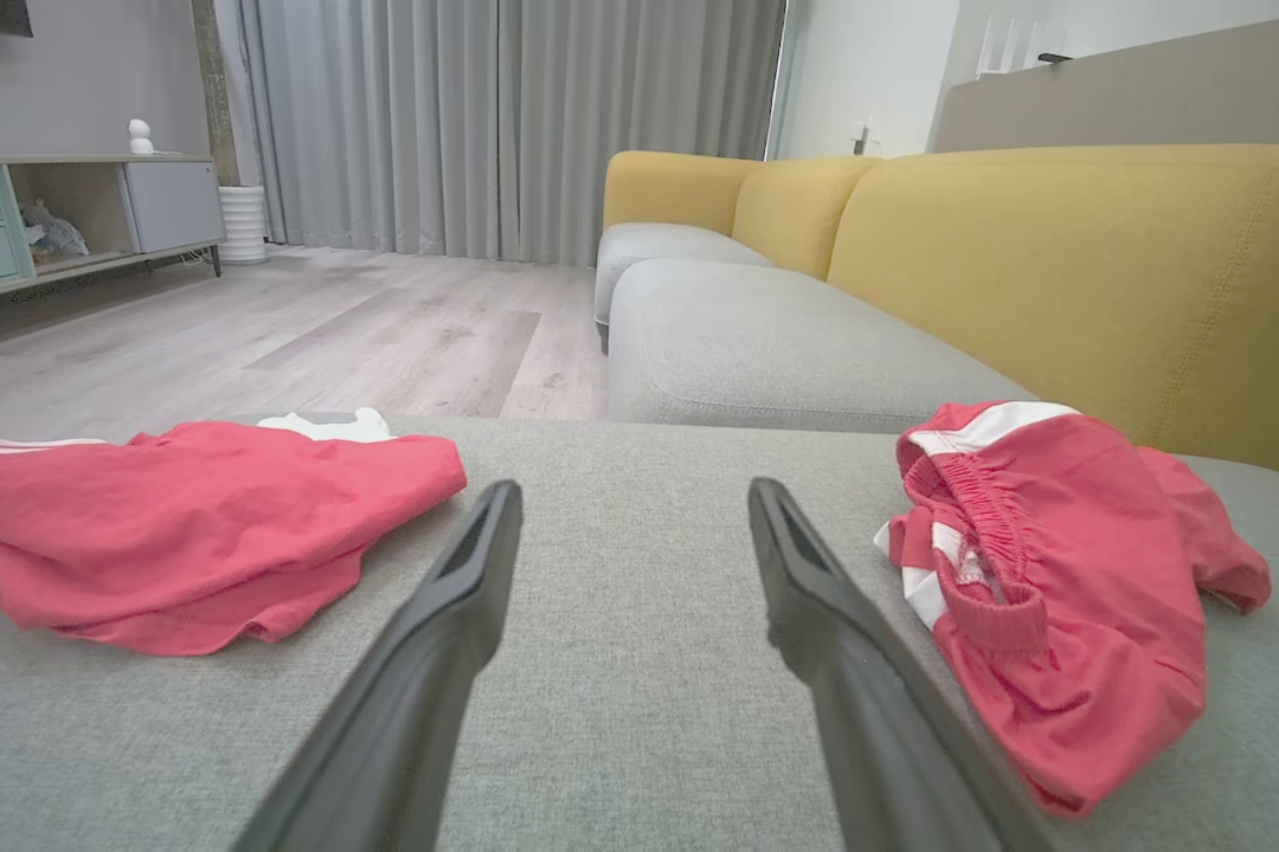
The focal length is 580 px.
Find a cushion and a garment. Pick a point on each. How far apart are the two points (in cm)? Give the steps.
Cushion: pixel (750, 347), depth ≈ 77.3 cm
Garment: pixel (1071, 678), depth ≈ 20.1 cm
Difference across the image ≈ 22.1 cm
Depth difference = 77.3 − 20.1 = 57.2 cm
Distance = √(difference across the image² + depth difference²) = √(22.1² + 57.2²) = 61.3 cm
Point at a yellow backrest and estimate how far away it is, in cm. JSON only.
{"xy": [1155, 276], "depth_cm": 66.5}
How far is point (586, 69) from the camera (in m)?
3.189
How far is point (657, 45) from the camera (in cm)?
316.3
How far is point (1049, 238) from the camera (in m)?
0.830
